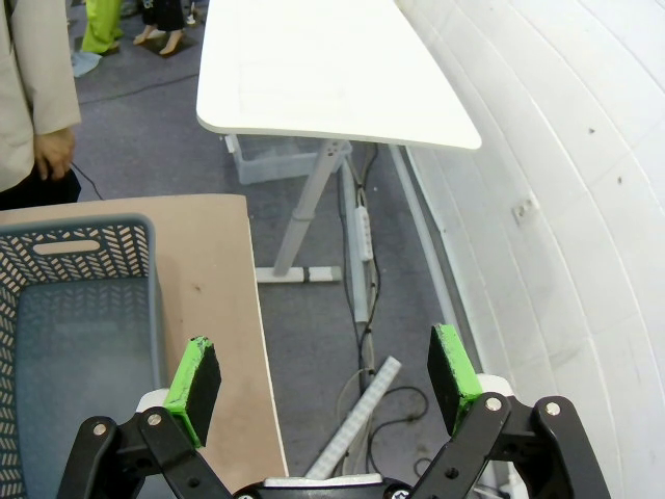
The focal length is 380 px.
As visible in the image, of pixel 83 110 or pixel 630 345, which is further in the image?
pixel 83 110

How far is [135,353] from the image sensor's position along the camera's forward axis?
382 mm

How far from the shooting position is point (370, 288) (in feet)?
5.12

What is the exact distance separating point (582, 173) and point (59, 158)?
137.8cm

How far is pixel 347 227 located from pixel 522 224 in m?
0.75

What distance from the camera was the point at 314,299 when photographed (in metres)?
1.47

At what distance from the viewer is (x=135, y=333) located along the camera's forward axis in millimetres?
392

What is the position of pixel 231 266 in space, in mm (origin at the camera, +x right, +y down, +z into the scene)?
(-129, 9, 469)

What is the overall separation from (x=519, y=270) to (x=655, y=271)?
548 millimetres

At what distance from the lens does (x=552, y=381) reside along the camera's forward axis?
1112 mm

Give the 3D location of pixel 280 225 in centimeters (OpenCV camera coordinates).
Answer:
(-22.4, -14.4, 158.6)

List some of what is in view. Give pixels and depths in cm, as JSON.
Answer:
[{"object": "white side table", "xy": [322, 73], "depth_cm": 72.9}]

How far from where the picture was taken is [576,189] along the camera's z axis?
101.0 centimetres

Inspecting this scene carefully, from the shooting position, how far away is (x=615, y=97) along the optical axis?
81.6 cm

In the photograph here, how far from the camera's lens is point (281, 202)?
1.64m

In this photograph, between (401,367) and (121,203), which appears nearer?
(121,203)

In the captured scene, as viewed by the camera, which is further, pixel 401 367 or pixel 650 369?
pixel 401 367

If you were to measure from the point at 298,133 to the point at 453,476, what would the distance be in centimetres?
63.4
